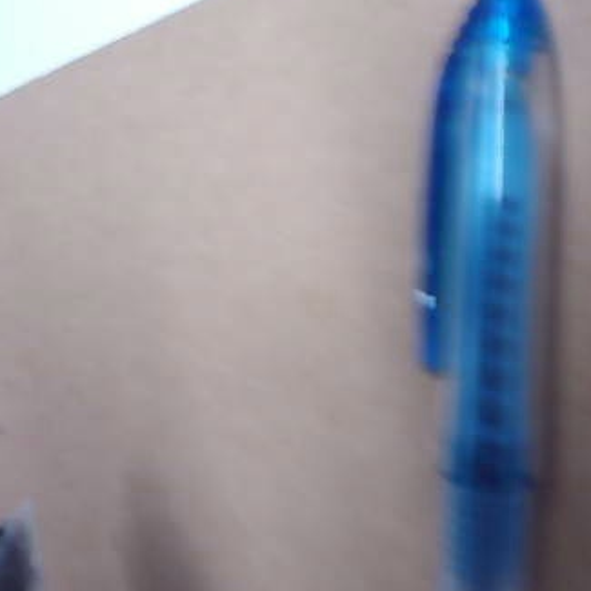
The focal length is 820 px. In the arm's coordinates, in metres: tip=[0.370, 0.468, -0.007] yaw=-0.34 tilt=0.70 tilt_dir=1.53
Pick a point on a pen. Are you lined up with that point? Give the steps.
Pen: at (493, 328)
Spot straight below the gripper: (393, 483)
Offset right in the picture ≈ 0.016 m
Offset up in the picture ≈ 0.024 m
Picture right, in the arm's axes = (cos(yaw), sin(yaw)) = (cos(-0.34), sin(-0.34)) = (0.943, -0.333)
Picture up, in the arm's axes = (-sin(yaw), cos(yaw)) = (0.333, 0.943)
Move = offset right · picture right + offset up · picture up = 0.016 · (0.943, -0.333) + 0.024 · (0.333, 0.943) = (0.023, 0.017) m
Goal = tip + move = (0.370, 0.468) + (0.023, 0.017) = (0.393, 0.485) m
Length of the move = √(0.023² + 0.017²) = 0.029 m
Lined up (within 0.02 m)? 0.029 ≥ 0.02, so no
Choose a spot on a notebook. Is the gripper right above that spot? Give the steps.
Notebook: at (177, 328)
Spot straight below the gripper: (393, 483)
Offset right in the picture ≈ -0.037 m
Offset up in the picture ≈ 0.022 m
Picture right, in the arm's axes = (cos(yaw), sin(yaw)) = (cos(-0.34), sin(-0.34)) = (0.943, -0.333)
Picture up, in the arm's axes = (-sin(yaw), cos(yaw)) = (0.333, 0.943)
Move = offset right · picture right + offset up · picture up = -0.037 · (0.943, -0.333) + 0.022 · (0.333, 0.943) = (-0.028, 0.033) m
Goal = tip + move = (0.370, 0.468) + (-0.028, 0.033) = (0.342, 0.501) m
Length of the move = √((-0.028)² + 0.033²) = 0.043 m
Lined up (within 0.02 m)? 0.043 ≥ 0.02, so no
